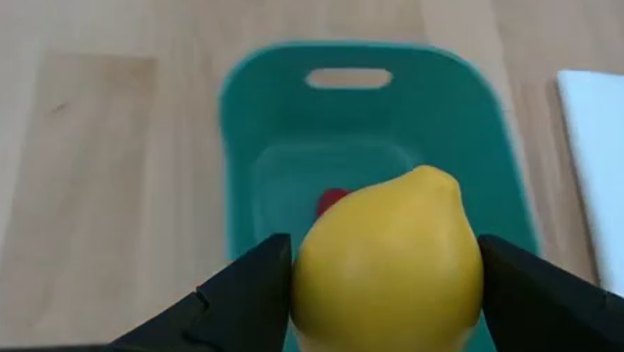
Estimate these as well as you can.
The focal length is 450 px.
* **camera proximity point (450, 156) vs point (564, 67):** point (450, 156)
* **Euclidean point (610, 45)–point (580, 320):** 27.5cm
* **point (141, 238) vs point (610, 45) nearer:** point (141, 238)
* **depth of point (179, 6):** 23.3cm
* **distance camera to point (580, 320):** 6.4cm
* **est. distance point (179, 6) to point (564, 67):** 21.9cm
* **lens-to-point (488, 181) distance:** 17.3cm
